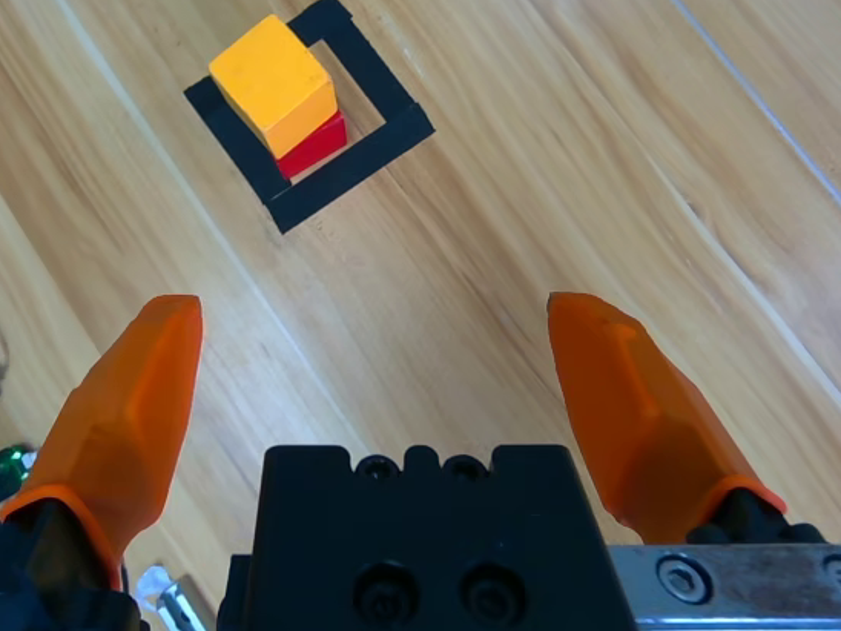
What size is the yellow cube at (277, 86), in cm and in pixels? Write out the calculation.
Real span ≈ 5.0 cm
Endpoints: (239, 40), (312, 129)
Span in pixels = √((312 − 239)² + (129 − 40)²) = 115 px
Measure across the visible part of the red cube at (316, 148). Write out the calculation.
Real span ≈ 4.1 cm
Endpoints: (284, 174), (344, 126)
Span in pixels = √((344 − 284)² + (174 − 126)²) = 77 px
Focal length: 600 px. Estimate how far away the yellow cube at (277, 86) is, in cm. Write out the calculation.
Distance = focal length × real span ÷ span in pixels = 600 × 5.0 ÷ 115 = 26.1 cm
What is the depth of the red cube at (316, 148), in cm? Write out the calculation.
Distance = focal length × real span ÷ span in pixels = 600 × 4.1 ÷ 77 = 31.9 cm
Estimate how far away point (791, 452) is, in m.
0.31
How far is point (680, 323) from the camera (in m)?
0.32
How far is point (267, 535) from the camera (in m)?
0.07
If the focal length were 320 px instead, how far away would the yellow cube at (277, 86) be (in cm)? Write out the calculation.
Distance = focal length × real span ÷ span in pixels = 320 × 5.0 ÷ 115 = 13.9 cm
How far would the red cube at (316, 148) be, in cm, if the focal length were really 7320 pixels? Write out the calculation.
Distance = focal length × real span ÷ span in pixels = 7320 × 4.1 ÷ 77 = 389.8 cm
